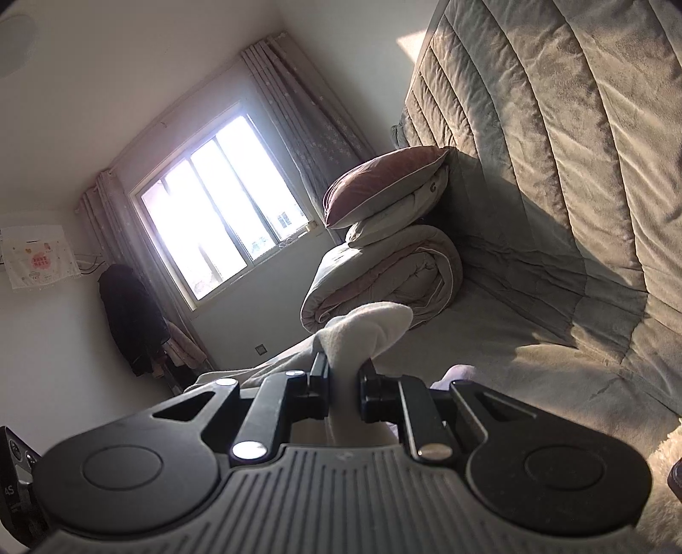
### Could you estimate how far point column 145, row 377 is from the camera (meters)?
2.442

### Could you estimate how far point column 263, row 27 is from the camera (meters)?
1.975

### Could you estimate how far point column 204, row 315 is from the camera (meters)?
2.674

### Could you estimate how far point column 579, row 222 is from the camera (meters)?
0.376

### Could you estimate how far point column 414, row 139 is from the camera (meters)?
1.090

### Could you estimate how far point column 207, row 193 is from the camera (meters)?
2.640

